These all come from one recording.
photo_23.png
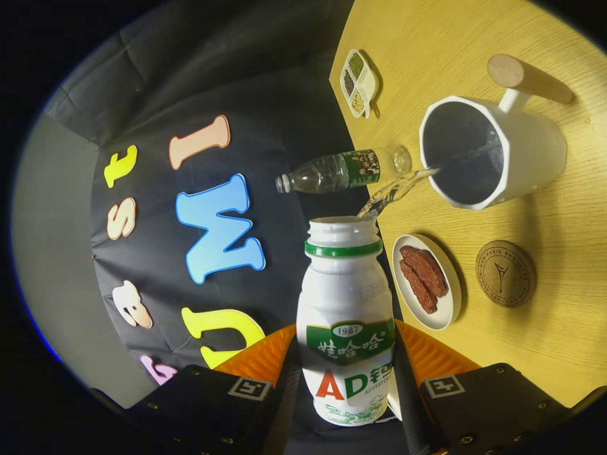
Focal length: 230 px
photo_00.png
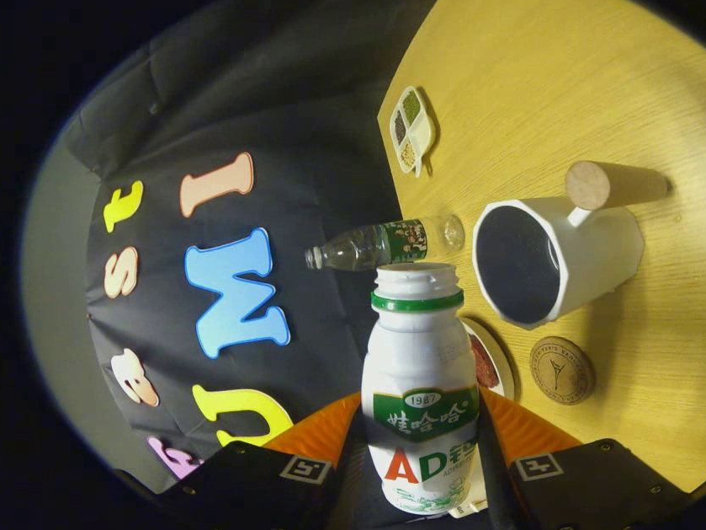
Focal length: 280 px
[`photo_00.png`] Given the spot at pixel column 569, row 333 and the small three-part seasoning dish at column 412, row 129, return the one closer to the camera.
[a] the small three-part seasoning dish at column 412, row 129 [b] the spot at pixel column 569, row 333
b
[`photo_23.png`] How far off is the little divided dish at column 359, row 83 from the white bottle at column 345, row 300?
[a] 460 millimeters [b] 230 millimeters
a
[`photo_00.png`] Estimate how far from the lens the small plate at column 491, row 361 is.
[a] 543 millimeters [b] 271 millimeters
b
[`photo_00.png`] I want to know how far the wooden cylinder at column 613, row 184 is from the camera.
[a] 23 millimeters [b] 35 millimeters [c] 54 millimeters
c
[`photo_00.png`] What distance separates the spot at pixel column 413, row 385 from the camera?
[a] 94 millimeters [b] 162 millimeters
a
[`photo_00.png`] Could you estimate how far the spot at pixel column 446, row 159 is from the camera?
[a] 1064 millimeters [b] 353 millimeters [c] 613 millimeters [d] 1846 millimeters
b
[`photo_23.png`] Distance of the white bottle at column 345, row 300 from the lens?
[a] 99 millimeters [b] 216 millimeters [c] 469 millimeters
a
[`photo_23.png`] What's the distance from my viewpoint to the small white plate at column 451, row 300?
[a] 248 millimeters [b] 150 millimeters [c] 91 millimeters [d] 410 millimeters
a
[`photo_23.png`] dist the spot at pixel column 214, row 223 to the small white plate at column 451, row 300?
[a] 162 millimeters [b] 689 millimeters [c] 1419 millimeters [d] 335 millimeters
b
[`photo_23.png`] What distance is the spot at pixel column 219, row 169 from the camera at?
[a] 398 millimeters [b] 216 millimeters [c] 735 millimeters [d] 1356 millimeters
c
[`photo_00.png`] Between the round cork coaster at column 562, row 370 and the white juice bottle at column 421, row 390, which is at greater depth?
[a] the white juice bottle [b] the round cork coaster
b
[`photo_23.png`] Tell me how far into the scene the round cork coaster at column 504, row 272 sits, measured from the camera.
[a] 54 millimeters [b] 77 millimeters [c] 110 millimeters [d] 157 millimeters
d
